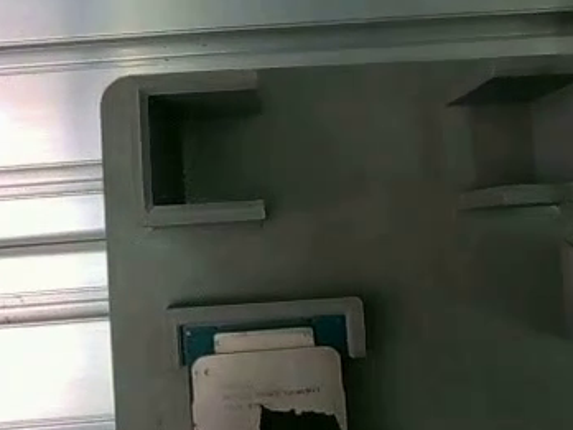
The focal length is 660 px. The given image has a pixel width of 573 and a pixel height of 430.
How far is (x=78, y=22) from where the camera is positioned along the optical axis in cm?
20.4

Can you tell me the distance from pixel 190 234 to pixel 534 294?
10.9cm

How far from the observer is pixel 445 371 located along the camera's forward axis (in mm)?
206

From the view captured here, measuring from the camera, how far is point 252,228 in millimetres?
201

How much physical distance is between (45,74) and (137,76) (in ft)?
0.185

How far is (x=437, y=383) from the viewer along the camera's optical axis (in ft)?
0.675

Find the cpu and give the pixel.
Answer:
(229, 397)

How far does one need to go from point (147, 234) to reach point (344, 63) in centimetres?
8.4

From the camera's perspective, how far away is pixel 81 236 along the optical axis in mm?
204

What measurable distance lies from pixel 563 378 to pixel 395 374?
2.09 inches

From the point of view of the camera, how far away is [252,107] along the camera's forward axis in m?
0.191

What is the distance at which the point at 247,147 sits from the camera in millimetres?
202

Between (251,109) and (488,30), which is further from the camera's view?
(488,30)

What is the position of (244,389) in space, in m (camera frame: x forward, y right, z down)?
(0.186, -0.012, 0.049)

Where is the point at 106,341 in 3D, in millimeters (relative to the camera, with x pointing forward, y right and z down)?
(202, -56, 39)

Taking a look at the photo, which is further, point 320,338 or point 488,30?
point 488,30

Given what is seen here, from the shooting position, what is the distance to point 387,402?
204mm
